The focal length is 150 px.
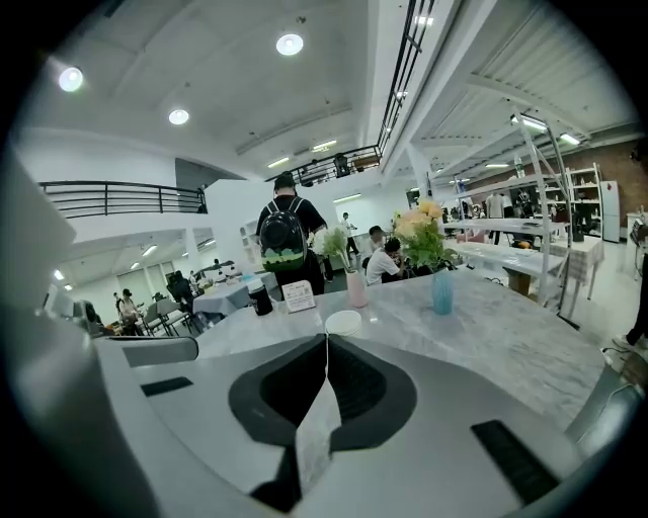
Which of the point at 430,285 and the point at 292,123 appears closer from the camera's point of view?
the point at 430,285

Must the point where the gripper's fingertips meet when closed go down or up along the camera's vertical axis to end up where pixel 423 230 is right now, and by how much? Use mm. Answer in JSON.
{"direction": "up", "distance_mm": 125}

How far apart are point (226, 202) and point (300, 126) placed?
145.46 inches

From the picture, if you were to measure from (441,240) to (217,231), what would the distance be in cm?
484.8

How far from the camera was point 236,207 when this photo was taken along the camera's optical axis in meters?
3.593

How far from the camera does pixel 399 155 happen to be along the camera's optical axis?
2.790 meters

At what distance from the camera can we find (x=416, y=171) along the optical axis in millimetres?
2323

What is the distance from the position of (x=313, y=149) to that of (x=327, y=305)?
253.86 inches

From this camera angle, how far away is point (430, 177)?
2167 mm

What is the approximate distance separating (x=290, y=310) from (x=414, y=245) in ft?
1.650

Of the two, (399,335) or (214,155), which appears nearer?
(399,335)

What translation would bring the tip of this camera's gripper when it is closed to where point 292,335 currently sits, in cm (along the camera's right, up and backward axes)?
(-10.5, -17.8, -33.3)

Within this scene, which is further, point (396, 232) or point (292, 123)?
point (292, 123)

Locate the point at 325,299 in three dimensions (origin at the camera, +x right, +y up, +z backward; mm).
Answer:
(-12, -169, -646)

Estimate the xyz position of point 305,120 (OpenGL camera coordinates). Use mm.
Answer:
(-806, 4887, -4207)

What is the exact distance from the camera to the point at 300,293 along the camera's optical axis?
60.8cm

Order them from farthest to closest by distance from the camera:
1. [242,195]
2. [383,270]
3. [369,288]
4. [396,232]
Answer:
1. [242,195]
2. [383,270]
3. [369,288]
4. [396,232]

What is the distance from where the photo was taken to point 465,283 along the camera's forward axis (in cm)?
42.8

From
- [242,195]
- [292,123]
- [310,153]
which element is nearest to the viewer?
[242,195]

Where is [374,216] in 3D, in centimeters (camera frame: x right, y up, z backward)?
(150.6, 147.5, -481.8)

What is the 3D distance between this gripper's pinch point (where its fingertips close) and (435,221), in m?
0.361

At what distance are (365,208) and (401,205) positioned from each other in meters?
1.265

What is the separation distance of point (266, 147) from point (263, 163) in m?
0.769

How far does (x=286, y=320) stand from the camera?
54.9 centimetres

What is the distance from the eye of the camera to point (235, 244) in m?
3.704

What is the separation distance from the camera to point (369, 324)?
15.97 inches

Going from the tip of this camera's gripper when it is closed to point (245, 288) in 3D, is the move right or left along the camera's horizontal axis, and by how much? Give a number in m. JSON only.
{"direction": "left", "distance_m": 0.780}
